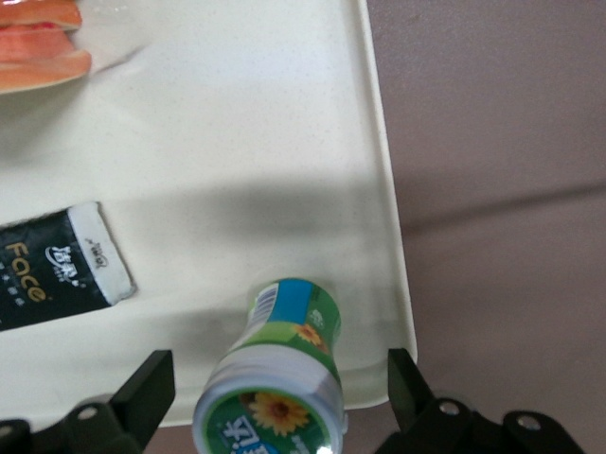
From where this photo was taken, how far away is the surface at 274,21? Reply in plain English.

About 16.4 cm.

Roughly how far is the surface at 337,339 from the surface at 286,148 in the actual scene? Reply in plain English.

About 10.8 cm.

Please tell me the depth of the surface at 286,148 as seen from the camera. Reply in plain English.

About 18.0 cm from the camera.

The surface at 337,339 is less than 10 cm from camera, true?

Nope

